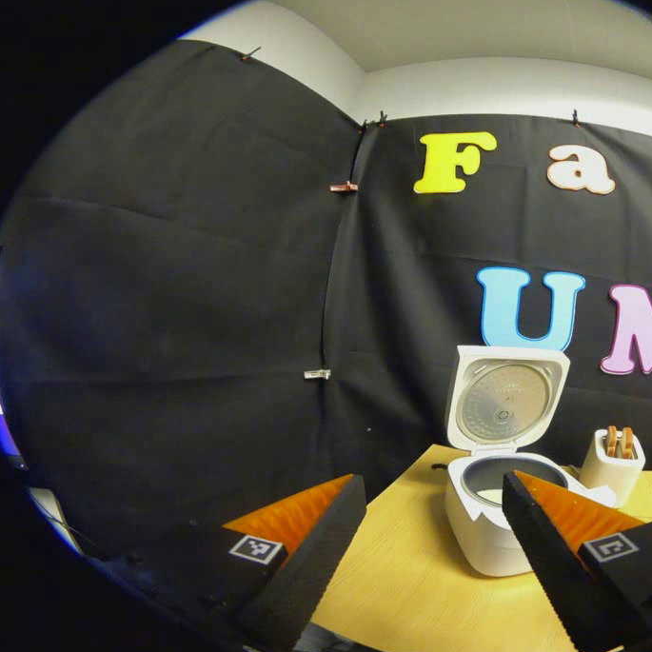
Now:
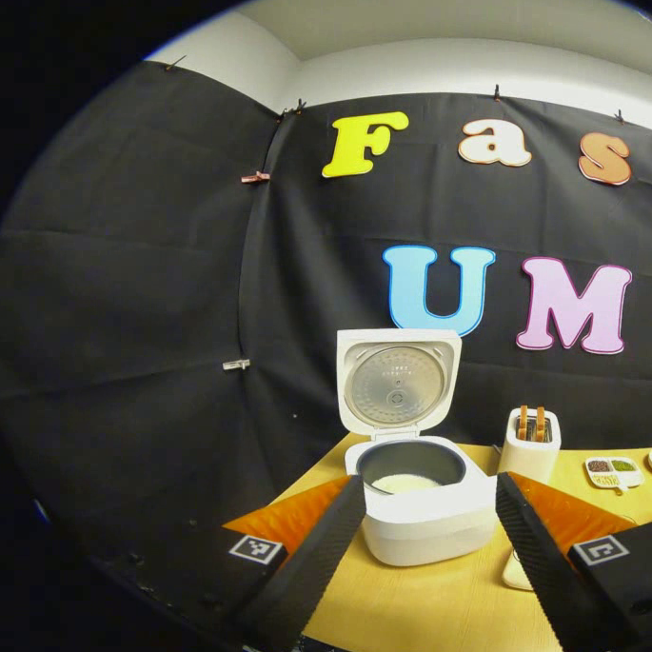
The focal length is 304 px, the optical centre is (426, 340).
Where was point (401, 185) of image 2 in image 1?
[493, 206]
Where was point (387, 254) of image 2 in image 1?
[481, 275]
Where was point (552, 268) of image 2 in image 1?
[637, 296]
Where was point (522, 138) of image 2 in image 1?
[604, 166]
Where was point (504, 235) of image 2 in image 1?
[592, 261]
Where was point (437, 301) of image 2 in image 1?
[528, 323]
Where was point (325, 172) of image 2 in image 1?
[416, 188]
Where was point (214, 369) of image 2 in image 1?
[295, 377]
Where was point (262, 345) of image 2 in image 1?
[344, 357]
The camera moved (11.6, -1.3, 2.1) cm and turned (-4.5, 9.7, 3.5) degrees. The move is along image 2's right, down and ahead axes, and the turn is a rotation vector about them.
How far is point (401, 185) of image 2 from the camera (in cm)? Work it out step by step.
Same point in image 1: (493, 206)
Lens distortion: too large to triangulate
Depth ≈ 83.3 cm
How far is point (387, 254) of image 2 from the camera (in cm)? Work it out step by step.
Same point in image 1: (481, 275)
Lens distortion: too large to triangulate
Depth ≈ 87.1 cm
